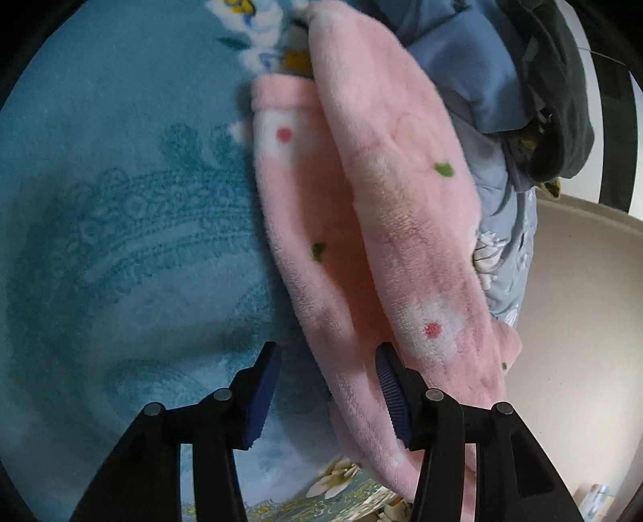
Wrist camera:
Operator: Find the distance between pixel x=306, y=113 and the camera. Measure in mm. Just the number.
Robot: 103
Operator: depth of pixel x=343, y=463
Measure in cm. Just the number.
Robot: 24.5
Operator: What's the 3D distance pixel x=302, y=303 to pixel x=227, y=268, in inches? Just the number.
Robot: 1.5
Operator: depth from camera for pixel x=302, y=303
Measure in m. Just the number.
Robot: 0.118
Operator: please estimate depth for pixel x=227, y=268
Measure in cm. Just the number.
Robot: 10.5
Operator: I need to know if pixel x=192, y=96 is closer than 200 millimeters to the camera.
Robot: Yes.
